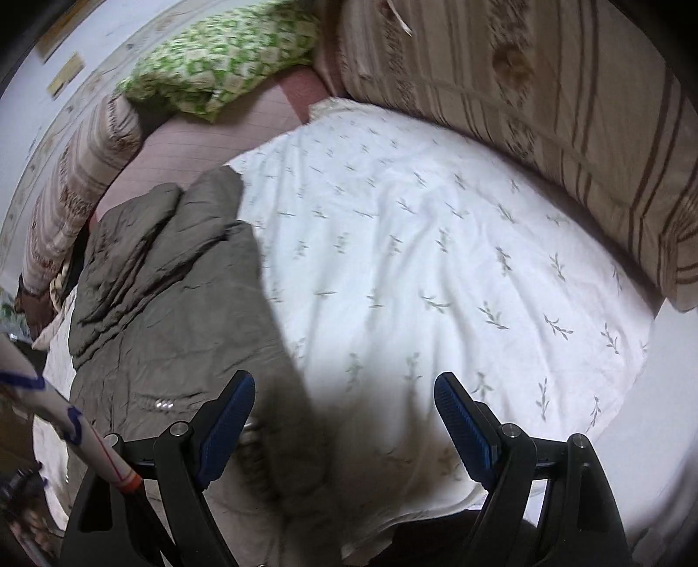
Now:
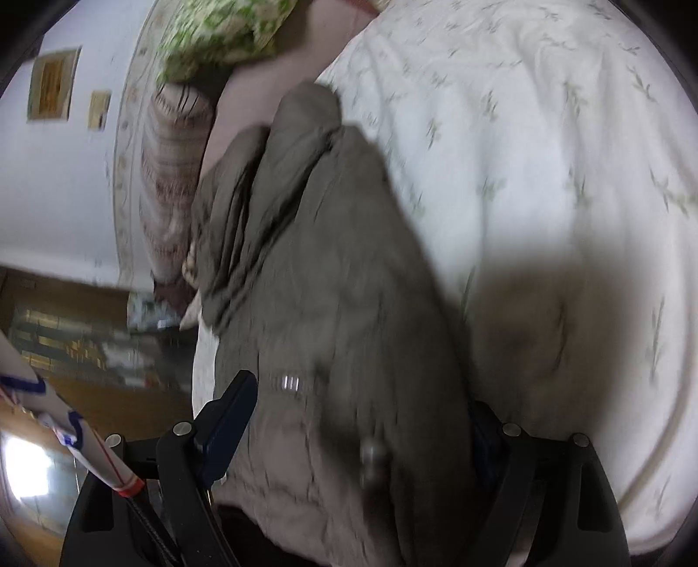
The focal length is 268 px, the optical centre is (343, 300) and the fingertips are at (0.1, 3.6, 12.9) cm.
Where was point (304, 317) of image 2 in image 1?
[183, 357]
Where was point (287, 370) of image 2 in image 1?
[161, 396]
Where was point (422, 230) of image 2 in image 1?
[276, 312]
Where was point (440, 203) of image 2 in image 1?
[291, 297]
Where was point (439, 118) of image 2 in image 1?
[306, 242]
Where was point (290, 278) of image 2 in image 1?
[174, 325]
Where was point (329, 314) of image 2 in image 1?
[208, 359]
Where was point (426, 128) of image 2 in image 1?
[296, 245]
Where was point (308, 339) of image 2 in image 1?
[185, 375]
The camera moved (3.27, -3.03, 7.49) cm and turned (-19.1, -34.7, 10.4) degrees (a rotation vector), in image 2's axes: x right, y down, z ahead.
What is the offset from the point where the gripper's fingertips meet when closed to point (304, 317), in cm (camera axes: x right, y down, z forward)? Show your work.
In image 1: (183, 357)
Lens distortion: too large to triangulate
Depth ~ 18.3 cm
Right of the camera = (x - centre x) * depth / focal length = (304 - 343) * 18.3 / 268 = -2.7 cm
Down from the camera = (y - centre y) * depth / focal length = (317 - 300) * 18.3 / 268 = 1.2 cm
From the fingertips = (right, down, depth) - fingertips = (-2.7, 1.2, 18.3) - (0.1, 3.6, 12.9) = (-2.8, -2.4, 5.4) cm
Between the fingers? no
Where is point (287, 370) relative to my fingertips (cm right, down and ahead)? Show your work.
In image 1: (161, 396)
Lens distortion: too large to triangulate
Depth ~ 19.7 cm
Right of the camera ~ -4.3 cm
Down from the camera ~ 5.4 cm
From the fingertips = (right, down, depth) - fingertips = (-4.3, 5.4, 19.7) - (0.1, 3.6, 12.9) = (-4.4, 1.8, 6.8) cm
Between the fingers? no
